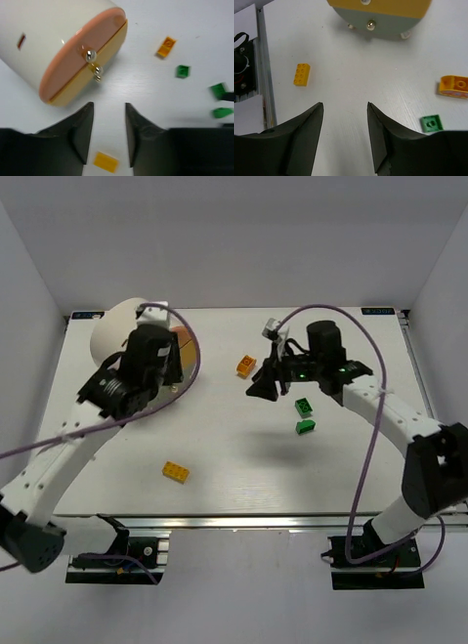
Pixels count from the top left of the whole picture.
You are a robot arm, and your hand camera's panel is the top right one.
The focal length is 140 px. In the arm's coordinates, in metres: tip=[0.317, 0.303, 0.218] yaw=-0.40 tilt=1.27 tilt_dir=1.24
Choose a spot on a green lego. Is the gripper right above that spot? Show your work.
Green lego: pixel (431, 123)
Spot straight below the gripper: (367, 128)
Error right in the picture ~ 0.134 m
Error up in the picture ~ 0.004 m
Picture right, in the arm's axes = (cos(yaw), sin(yaw)) = (cos(-0.40), sin(-0.40)) = (0.921, -0.389)
Picture up, in the arm's axes = (-sin(yaw), cos(yaw)) = (0.389, 0.921)
Move = error right * picture right + error up * picture up = 0.134 * (0.921, -0.389) + 0.004 * (0.389, 0.921) = (0.125, -0.048) m
Goal = tip + move = (0.317, 0.303) + (0.125, -0.048) = (0.442, 0.255) m
Length of the move = sqrt(0.125**2 + (-0.048)**2) = 0.134 m
Lined up (within 0.02 m)? 0.134 >= 0.02, so no
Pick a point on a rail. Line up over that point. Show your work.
Rail: pixel (265, 73)
Spot straight below the gripper: (367, 128)
Error right in the picture ~ -0.327 m
Error up in the picture ~ 0.178 m
Picture right, in the arm's axes = (cos(yaw), sin(yaw)) = (cos(-0.40), sin(-0.40)) = (0.921, -0.389)
Picture up, in the arm's axes = (-sin(yaw), cos(yaw)) = (0.389, 0.921)
Move = error right * picture right + error up * picture up = -0.327 * (0.921, -0.389) + 0.178 * (0.389, 0.921) = (-0.232, 0.291) m
Goal = tip + move = (0.317, 0.303) + (-0.232, 0.291) = (0.085, 0.594) m
Length of the move = sqrt((-0.232)**2 + 0.291**2) = 0.372 m
Already lined up (within 0.02 m)? 0.372 >= 0.02, so no
